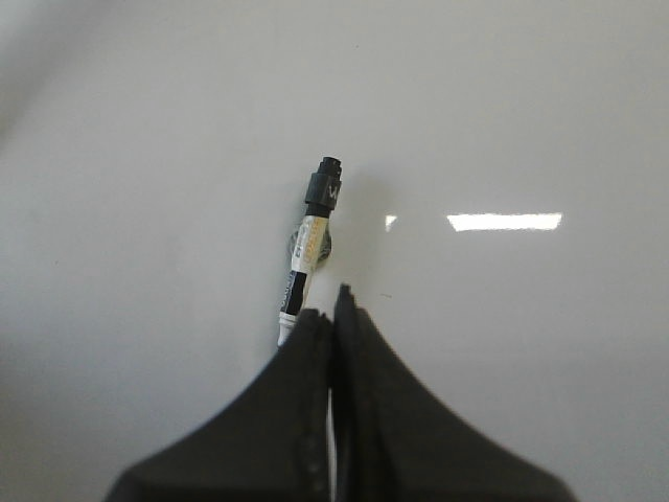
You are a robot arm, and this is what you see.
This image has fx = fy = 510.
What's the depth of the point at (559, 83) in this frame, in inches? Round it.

15 inches

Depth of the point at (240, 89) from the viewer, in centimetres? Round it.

38 centimetres

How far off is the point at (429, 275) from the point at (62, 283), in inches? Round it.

10 inches

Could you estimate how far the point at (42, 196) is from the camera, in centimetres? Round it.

37 centimetres

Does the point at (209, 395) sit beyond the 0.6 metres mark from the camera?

No

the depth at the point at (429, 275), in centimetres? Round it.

36 centimetres

